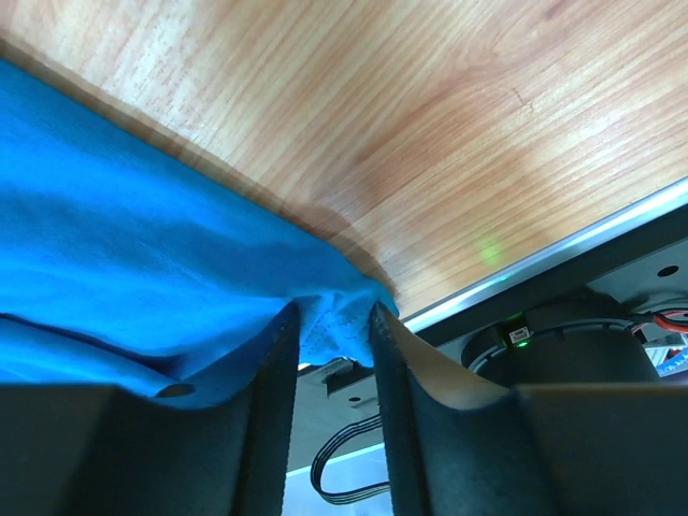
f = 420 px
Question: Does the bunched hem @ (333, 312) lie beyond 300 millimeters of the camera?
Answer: No

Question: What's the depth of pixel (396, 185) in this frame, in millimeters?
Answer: It's about 114 millimeters away.

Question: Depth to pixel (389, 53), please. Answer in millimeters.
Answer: The camera is 86 millimeters from pixel (389, 53).

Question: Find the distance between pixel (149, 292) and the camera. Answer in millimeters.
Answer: About 131 millimeters from the camera.

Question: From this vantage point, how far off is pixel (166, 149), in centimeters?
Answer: It's 10.1 centimeters away.

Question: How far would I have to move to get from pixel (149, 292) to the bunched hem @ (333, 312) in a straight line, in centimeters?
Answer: My estimate is 6.1 centimeters.

